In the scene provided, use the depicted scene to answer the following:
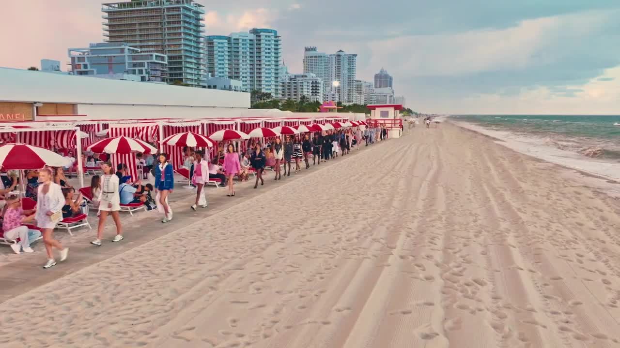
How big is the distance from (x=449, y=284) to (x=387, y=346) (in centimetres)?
194

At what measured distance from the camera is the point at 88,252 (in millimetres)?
7332

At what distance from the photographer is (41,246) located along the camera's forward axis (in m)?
7.68

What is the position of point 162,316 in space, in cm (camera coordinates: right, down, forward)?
(-170, 164, 495)

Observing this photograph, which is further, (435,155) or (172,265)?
(435,155)

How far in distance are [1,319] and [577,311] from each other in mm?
6717

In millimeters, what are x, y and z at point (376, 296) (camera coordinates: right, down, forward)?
(854, 1580, 5555)

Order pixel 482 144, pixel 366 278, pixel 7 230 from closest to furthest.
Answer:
pixel 366 278 → pixel 7 230 → pixel 482 144

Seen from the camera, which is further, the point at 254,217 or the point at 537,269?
the point at 254,217

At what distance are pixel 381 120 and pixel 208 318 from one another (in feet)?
131

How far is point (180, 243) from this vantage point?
782 centimetres

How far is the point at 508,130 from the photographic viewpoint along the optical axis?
70438mm

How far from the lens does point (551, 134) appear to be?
58.3 m

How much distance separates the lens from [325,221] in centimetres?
939

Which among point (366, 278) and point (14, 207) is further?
point (14, 207)

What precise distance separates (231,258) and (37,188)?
6.42 meters

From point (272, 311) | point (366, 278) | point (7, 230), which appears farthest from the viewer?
point (7, 230)

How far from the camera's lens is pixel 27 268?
21.5 feet

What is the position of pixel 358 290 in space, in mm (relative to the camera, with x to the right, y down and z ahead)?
(649, 1553, 5734)

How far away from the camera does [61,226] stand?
8.68 meters

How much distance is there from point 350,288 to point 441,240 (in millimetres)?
2904

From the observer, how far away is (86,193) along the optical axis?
10.4 metres

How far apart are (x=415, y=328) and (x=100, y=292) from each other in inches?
158
